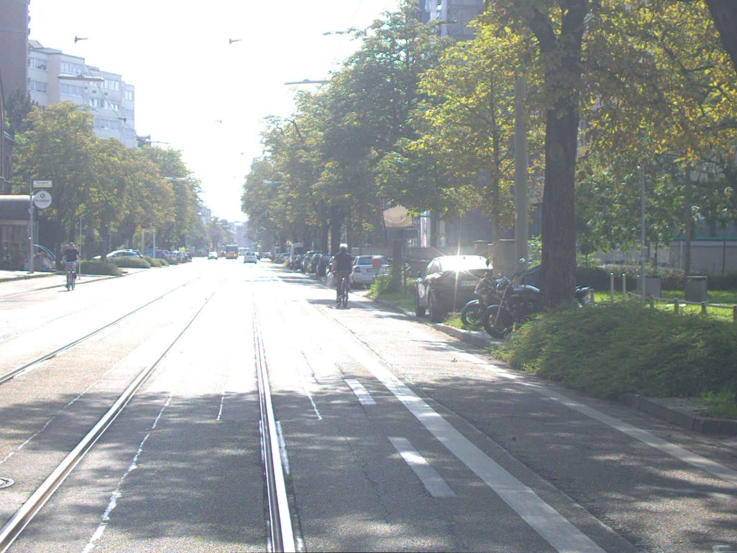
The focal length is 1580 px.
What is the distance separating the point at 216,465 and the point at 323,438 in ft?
6.39

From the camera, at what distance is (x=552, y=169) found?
32.8m

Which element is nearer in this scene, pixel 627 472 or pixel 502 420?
pixel 627 472

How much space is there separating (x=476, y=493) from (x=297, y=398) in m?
6.54

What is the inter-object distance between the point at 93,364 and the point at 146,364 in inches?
29.5

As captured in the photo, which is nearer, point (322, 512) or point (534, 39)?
point (322, 512)

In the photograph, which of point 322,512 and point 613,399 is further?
point 613,399

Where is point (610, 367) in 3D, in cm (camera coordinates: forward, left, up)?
(1920, -293, -110)

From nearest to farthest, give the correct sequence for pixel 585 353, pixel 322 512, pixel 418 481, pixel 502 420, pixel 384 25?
1. pixel 322 512
2. pixel 418 481
3. pixel 502 420
4. pixel 585 353
5. pixel 384 25

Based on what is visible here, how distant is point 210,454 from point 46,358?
1088 centimetres

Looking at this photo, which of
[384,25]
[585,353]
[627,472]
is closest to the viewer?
[627,472]

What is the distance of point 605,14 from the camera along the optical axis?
2537cm

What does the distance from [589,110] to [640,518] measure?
18060 millimetres

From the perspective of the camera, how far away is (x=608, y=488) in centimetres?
1061

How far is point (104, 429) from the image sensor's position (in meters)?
13.7

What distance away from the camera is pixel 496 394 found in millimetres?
17966

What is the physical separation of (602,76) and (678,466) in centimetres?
1257

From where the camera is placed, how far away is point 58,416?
47.7ft

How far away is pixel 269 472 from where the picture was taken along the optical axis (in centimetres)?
1113

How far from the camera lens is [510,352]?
2546 cm

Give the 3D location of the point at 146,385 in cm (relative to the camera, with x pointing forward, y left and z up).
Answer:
(1820, 256, -124)

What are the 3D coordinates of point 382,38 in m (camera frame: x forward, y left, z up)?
(57.47, -0.51, 8.59)

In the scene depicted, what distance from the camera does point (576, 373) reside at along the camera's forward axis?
2058cm
